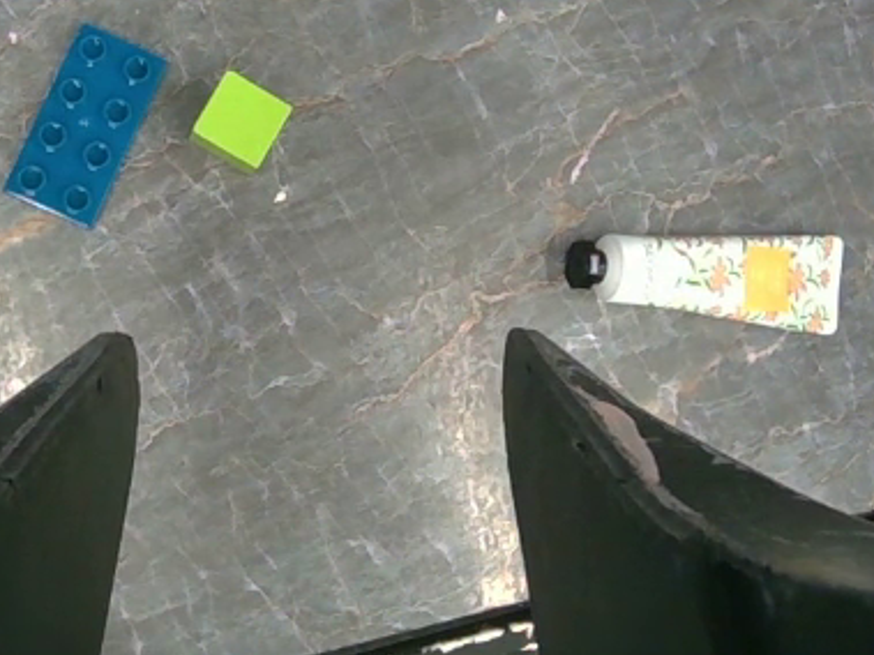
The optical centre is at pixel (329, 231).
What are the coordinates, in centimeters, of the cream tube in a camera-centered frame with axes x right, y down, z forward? (15.9, 1.8, 36.8)
